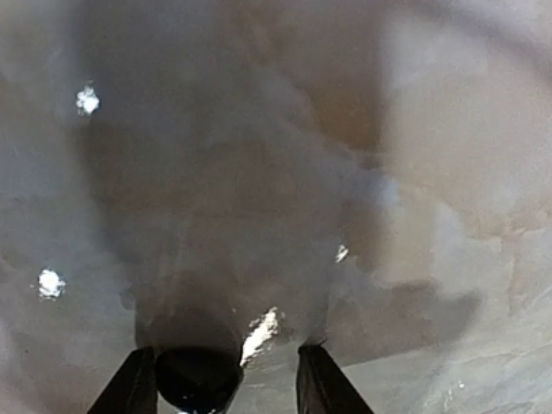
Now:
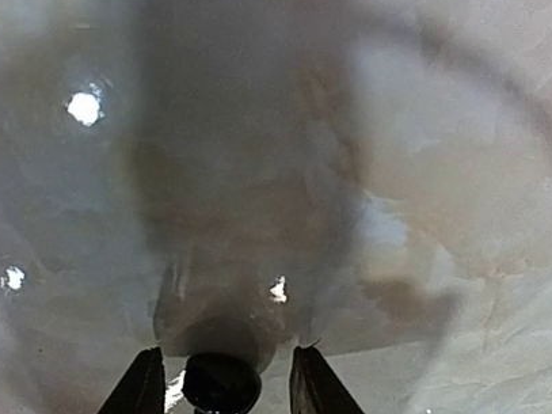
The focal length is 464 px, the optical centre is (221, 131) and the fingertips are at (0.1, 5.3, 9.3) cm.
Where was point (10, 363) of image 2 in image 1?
[2, 367]
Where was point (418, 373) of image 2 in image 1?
[441, 351]
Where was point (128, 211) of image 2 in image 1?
[77, 193]
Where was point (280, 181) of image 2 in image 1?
[233, 142]
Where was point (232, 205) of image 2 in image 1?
[187, 176]
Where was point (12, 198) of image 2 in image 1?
out of view
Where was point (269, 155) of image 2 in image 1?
[216, 114]
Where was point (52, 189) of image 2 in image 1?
out of view
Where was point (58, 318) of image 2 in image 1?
[35, 316]
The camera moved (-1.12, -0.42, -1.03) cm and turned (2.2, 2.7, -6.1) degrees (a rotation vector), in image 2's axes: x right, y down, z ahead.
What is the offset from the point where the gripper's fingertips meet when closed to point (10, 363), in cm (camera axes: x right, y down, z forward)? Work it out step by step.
Match in image 1: (2, 367)
Lens distortion: too large to triangulate
Depth ≈ 10.7 cm
Right of the camera ≈ -5.8 cm
Down from the camera ≈ 6.3 cm
From the fingertips = (right, down, depth) - fingertips = (-5.8, 6.3, 10.7) - (0.1, 5.3, 9.3) = (-5.9, 1.0, 1.4) cm
Would closing now pinch that exact spot? no
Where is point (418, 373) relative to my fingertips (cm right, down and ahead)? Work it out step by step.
Match in image 1: (441, 351)
Lens distortion: too large to triangulate
Depth ≈ 10.4 cm
Right of the camera ≈ 5.2 cm
Down from the camera ≈ 6.4 cm
From the fingertips = (right, down, depth) - fingertips = (5.2, 6.4, 10.4) - (0.1, 5.3, 9.3) = (5.1, 1.1, 1.1) cm
Would closing now pinch that exact spot? no
